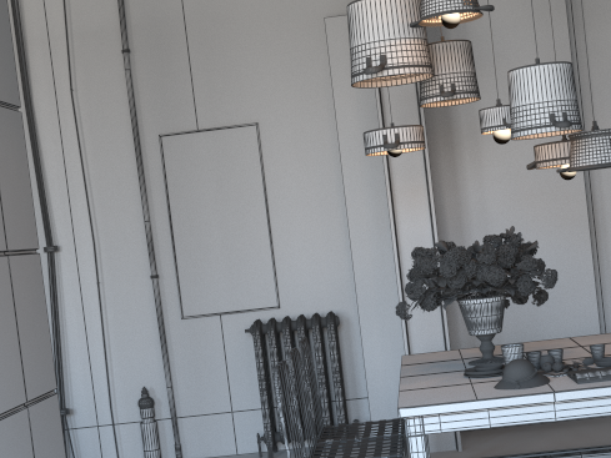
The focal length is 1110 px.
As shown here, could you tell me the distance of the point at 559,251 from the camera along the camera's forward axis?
7.59 metres

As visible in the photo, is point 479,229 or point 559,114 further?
point 479,229

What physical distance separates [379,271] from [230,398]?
1437 mm

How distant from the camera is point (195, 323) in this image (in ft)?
26.3

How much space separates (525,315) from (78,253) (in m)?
3.23

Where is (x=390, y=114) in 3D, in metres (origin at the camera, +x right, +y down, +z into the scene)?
(0.55, -0.75, 7.25)

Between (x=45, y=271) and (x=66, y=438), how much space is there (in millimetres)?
1232

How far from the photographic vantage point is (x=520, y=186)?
300 inches

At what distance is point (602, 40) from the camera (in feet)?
25.3

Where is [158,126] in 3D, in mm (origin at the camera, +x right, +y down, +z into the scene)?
(-1054, -730, 8031)

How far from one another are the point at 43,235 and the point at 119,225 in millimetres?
566

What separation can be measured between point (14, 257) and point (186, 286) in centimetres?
208

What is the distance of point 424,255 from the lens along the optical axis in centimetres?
549

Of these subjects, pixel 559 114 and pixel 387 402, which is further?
pixel 387 402

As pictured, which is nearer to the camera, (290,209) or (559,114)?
(559,114)

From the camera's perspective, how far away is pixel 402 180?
7242 mm

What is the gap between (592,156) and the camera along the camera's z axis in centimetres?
497

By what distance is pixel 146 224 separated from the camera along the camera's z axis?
7967 mm

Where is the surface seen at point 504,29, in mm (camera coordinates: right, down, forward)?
(1362, -1366, 7619)

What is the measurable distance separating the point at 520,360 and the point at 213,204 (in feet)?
12.6

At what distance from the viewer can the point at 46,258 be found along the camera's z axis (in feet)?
26.6
